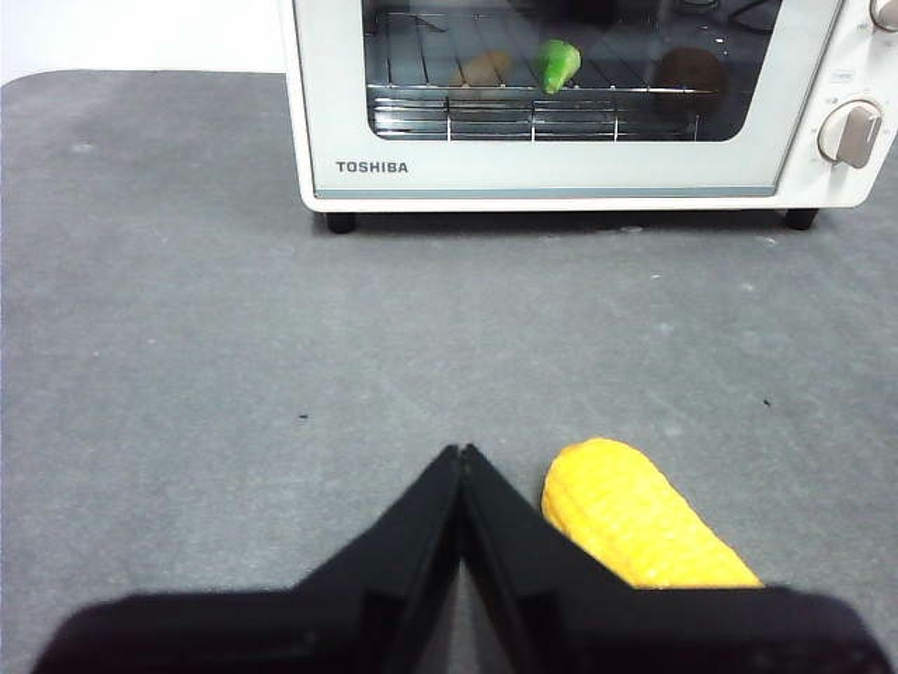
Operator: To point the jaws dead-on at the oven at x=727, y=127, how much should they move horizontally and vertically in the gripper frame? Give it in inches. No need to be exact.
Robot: 6 in right, then 2 in up.
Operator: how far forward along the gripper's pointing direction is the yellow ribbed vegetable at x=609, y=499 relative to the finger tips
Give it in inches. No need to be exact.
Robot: 3 in forward.
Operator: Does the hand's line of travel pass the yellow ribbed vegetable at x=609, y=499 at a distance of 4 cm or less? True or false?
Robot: False.
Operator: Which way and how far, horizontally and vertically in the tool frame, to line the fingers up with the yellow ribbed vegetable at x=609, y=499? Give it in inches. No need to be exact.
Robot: 2 in right, then 2 in down.
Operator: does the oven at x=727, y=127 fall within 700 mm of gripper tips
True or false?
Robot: True.
